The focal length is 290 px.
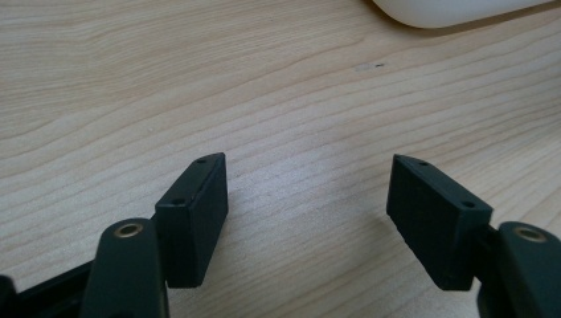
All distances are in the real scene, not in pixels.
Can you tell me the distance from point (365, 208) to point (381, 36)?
107mm

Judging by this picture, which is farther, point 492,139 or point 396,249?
point 492,139

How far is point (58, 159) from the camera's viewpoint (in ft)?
0.364

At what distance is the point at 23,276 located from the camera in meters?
0.090

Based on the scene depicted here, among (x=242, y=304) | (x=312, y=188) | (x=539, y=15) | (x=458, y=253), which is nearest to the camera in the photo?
(x=458, y=253)

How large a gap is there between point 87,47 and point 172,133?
0.235ft

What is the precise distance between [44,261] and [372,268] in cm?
10.9

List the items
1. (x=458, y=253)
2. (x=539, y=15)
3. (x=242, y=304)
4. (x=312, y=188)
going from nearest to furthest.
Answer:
(x=458, y=253), (x=242, y=304), (x=312, y=188), (x=539, y=15)

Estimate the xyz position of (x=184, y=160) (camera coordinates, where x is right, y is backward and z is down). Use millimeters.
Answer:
(-38, -115, 1)

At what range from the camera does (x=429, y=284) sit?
0.098m

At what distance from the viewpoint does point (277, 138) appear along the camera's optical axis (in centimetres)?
12.3

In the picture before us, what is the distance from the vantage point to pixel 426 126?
13.2 centimetres

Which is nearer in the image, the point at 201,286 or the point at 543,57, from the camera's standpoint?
the point at 201,286

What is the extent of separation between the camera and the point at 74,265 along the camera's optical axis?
0.305 feet

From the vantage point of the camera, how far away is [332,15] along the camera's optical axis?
17.0cm

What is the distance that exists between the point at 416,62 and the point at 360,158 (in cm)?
7.3

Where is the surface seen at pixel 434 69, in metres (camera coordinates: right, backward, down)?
(0.083, -0.152, -0.048)

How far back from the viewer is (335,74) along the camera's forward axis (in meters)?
0.145

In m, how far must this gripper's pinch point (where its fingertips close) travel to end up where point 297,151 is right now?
0.013

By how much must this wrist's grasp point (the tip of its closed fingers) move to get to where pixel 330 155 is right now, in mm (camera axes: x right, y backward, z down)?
(11, -8, -8)

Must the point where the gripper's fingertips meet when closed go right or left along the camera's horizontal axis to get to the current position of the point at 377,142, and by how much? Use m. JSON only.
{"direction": "right", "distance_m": 0.033}

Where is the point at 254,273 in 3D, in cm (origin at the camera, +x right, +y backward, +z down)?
(-0.8, -9.6, 3.8)

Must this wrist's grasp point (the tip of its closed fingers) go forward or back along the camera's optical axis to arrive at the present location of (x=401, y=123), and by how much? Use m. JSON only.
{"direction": "forward", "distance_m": 0.020}

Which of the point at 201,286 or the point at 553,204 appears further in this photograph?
the point at 553,204

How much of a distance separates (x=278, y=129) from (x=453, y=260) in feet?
0.265

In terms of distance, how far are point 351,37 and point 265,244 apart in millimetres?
123

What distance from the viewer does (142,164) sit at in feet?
0.369
